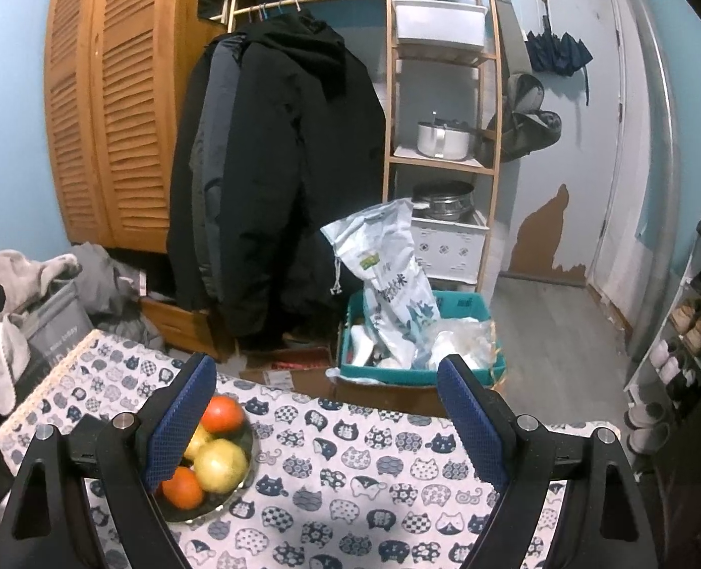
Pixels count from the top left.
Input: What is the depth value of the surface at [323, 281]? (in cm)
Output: 71.5cm
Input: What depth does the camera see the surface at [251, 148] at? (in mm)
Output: 562mm
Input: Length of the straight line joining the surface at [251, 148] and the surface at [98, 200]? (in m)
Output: 0.680m
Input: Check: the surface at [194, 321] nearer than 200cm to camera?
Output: Yes
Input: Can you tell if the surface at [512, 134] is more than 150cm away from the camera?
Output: No
